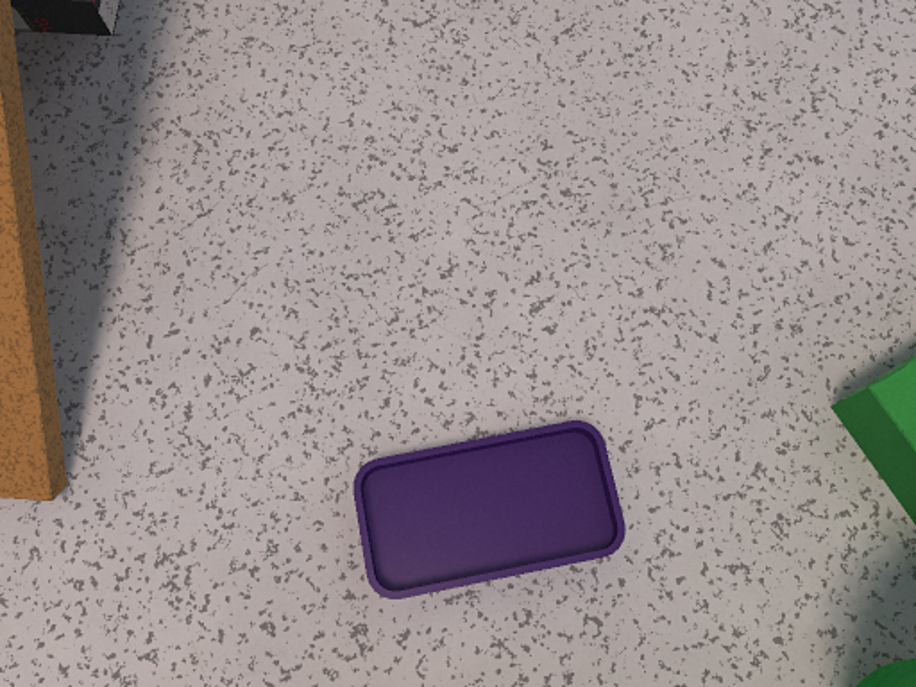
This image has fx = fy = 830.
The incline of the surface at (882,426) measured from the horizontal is 90 degrees.
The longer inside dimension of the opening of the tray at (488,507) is 2.9 in.
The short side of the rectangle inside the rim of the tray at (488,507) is 1.4 in.
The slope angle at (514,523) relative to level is 0 degrees.
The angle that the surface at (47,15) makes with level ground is 90 degrees.
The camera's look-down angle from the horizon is 74 degrees.
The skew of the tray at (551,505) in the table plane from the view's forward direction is 79 degrees.
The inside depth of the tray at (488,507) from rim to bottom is 0.3 in.
